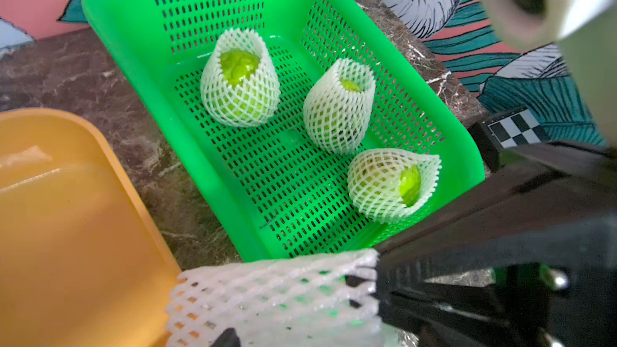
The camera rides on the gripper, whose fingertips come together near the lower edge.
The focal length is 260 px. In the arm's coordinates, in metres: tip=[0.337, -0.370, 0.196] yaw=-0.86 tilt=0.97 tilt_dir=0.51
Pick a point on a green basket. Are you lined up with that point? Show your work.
Green basket: pixel (270, 184)
Going straight down, the gripper lands at: (276, 337)
Offset right in the picture ≈ -0.020 m
Offset up in the picture ≈ 0.147 m
Picture right, in the arm's axes = (cos(yaw), sin(yaw)) = (cos(-0.86), sin(-0.86)) = (0.652, -0.758)
Picture up, in the arm's axes = (-sin(yaw), cos(yaw)) = (0.758, 0.652)
Move = offset right · picture right + offset up · picture up = -0.020 · (0.652, -0.758) + 0.147 · (0.758, 0.652) = (0.098, 0.111) m
Target = tip + move = (0.337, -0.370) + (0.098, 0.111) = (0.435, -0.259) m
Distance to move = √(0.098² + 0.111²) = 0.148 m
Lined up (within 0.02 m)? 0.148 ≥ 0.02, so no
